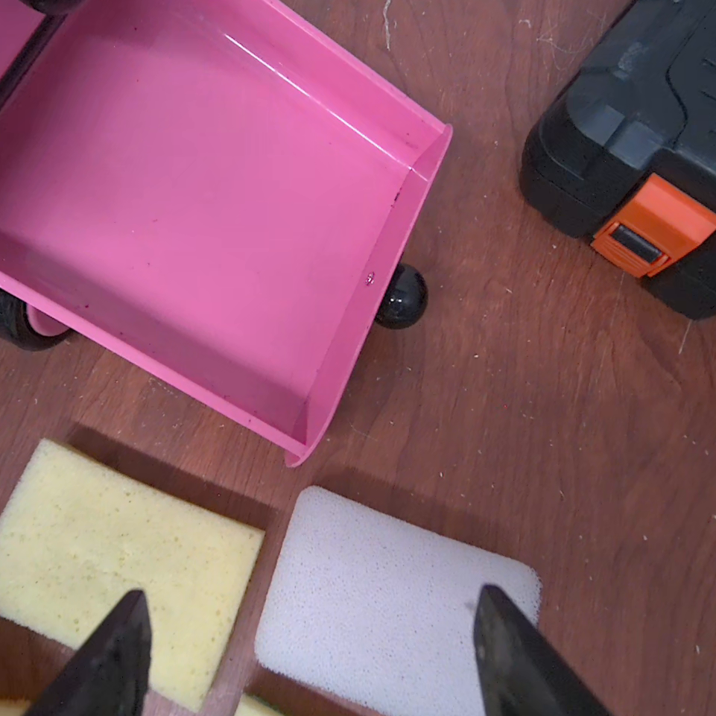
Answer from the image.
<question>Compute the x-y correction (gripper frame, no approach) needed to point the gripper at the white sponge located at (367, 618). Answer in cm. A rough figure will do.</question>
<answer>Right 2 cm and down 11 cm.</answer>
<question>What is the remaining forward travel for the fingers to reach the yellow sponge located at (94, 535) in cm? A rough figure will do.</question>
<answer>Roughly 10 cm.</answer>
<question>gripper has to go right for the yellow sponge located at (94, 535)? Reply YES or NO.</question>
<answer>NO.</answer>
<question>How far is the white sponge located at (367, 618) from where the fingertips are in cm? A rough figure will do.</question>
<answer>Roughly 14 cm.</answer>
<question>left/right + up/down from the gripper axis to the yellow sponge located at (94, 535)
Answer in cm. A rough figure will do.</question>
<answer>Left 10 cm and down 9 cm.</answer>
